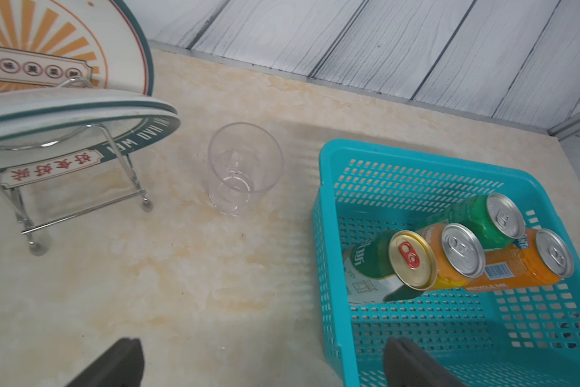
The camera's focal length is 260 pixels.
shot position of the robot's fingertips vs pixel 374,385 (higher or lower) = higher
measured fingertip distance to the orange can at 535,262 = 375 millimeters
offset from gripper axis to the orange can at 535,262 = 317 millimeters right, 110 millimeters down
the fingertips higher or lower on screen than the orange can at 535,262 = lower
